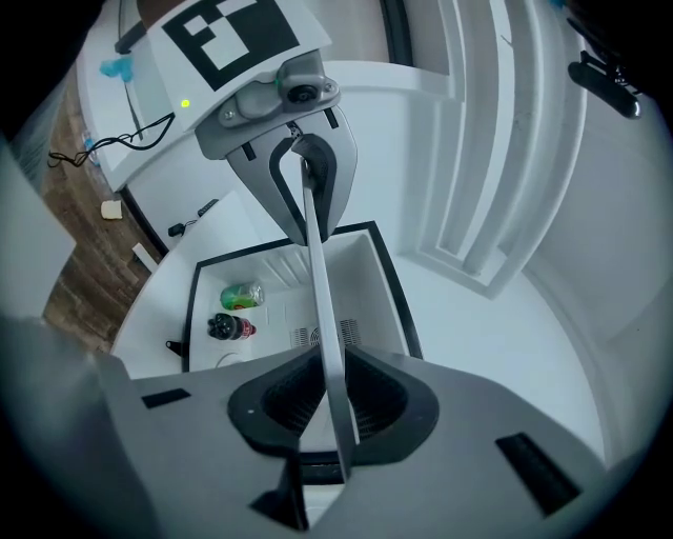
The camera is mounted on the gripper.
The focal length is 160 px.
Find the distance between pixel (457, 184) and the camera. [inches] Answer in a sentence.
From the lens, pixel (457, 184) is about 30.3 in away.

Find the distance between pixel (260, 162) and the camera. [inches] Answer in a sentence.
From the lens, pixel (260, 162) is about 3.7 in away.

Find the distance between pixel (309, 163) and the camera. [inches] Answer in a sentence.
From the lens, pixel (309, 163) is about 5.3 in away.

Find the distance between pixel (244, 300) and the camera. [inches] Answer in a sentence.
From the lens, pixel (244, 300) is about 14.2 in away.

